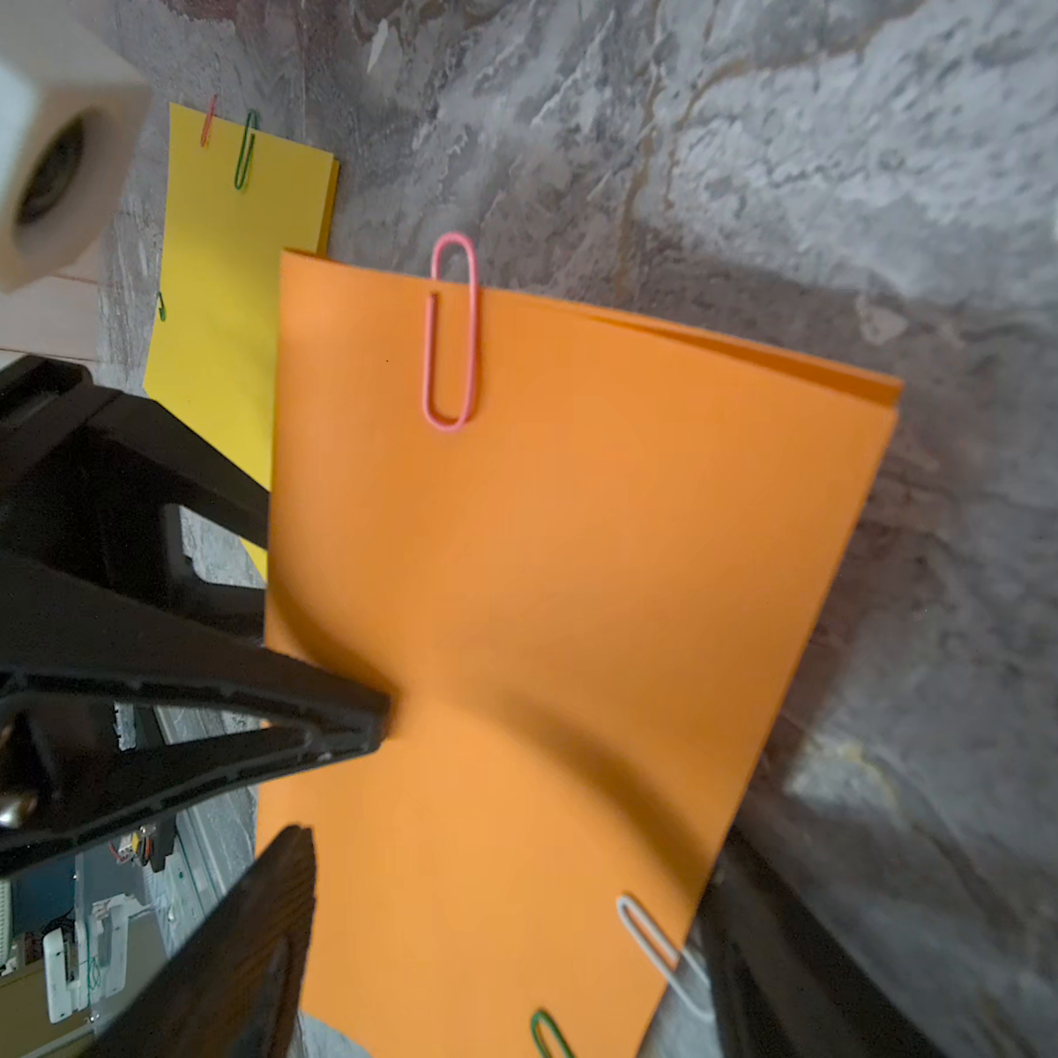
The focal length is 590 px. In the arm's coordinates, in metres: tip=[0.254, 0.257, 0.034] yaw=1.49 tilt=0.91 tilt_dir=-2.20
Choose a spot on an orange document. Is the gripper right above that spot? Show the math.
Orange document: at (565, 570)
Where the gripper would land: (585, 820)
Error right in the picture: about 0.000 m
Error up in the picture: about 0.043 m
Picture right, in the arm's axes = (cos(yaw), sin(yaw)) = (cos(1.49), sin(1.49)) = (0.081, 0.997)
Picture up, in the arm's axes = (-sin(yaw), cos(yaw)) = (-0.997, 0.081)
Move = error right * picture right + error up * picture up = 0.000 * (0.081, 0.997) + 0.043 * (-0.997, 0.081) = (-0.043, 0.003) m
Target = tip + move = (0.254, 0.257) + (-0.043, 0.003) = (0.211, 0.260) m
Distance to move = sqrt((-0.043)^2 + 0.003^2) = 0.043 m
Lined up (within 0.02 m)? 0.043 >= 0.02, so no
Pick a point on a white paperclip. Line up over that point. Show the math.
White paperclip: at (659, 949)
Where the gripper would land: (585, 820)
Error right in the picture: about 0.011 m
Error up in the picture: about -0.019 m
Picture right, in the arm's axes = (cos(yaw), sin(yaw)) = (cos(1.49), sin(1.49)) = (0.081, 0.997)
Picture up, in the arm's axes = (-sin(yaw), cos(yaw)) = (-0.997, 0.081)
Move = error right * picture right + error up * picture up = 0.011 * (0.081, 0.997) + (-0.019) * (-0.997, 0.081) = (0.020, 0.009) m
Target = tip + move = (0.254, 0.257) + (0.020, 0.009) = (0.274, 0.266) m
Distance to move = sqrt(0.020^2 + 0.009^2) = 0.022 m
Lined up to begin with (within 0.02 m)? 0.022 >= 0.02, so no
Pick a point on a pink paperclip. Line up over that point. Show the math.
Pink paperclip: at (448, 428)
Where the gripper would land: (585, 820)
Error right in the picture: about -0.019 m
Error up in the picture: about 0.066 m
Picture right, in the arm's axes = (cos(yaw), sin(yaw)) = (cos(1.49), sin(1.49)) = (0.081, 0.997)
Picture up, in the arm's axes = (-sin(yaw), cos(yaw)) = (-0.997, 0.081)
Move = error right * picture right + error up * picture up = -0.019 * (0.081, 0.997) + 0.066 * (-0.997, 0.081) = (-0.067, -0.014) m
Target = tip + move = (0.254, 0.257) + (-0.067, -0.014) = (0.187, 0.243) m
Distance to move = sqrt((-0.067)^2 + (-0.014)^2) = 0.068 m
Lined up to begin with (within 0.02 m)? 0.068 >= 0.02, so no
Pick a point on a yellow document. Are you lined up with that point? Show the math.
Yellow document: at (230, 229)
Where the gripper would land: (585, 820)
Error right in the picture: about -0.203 m
Error up in the picture: about 0.159 m
Picture right, in the arm's axes = (cos(yaw), sin(yaw)) = (cos(1.49), sin(1.49)) = (0.081, 0.997)
Picture up, in the arm's axes = (-sin(yaw), cos(yaw)) = (-0.997, 0.081)
Move = error right * picture right + error up * picture up = -0.203 * (0.081, 0.997) + 0.159 * (-0.997, 0.081) = (-0.175, -0.190) m
Target = tip + move = (0.254, 0.257) + (-0.175, -0.190) = (0.079, 0.067) m
Distance to move = sqrt((-0.175)^2 + (-0.190)^2) = 0.258 m
Lined up (within 0.02 m)? 0.258 >= 0.02, so no
